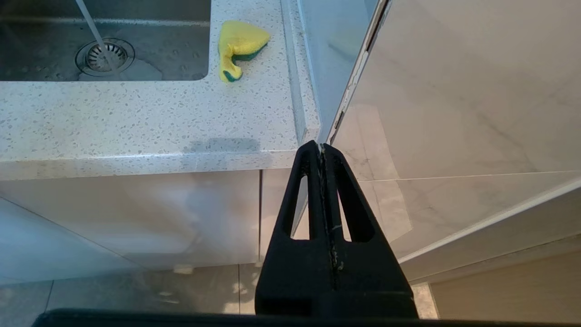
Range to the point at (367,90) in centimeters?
18.9cm
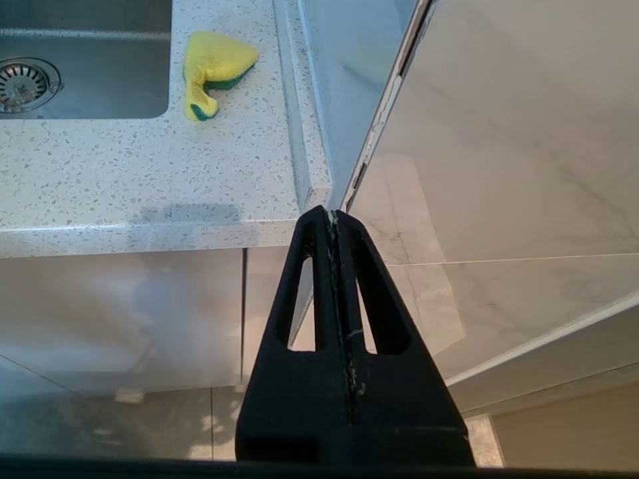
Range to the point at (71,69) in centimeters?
60.8cm
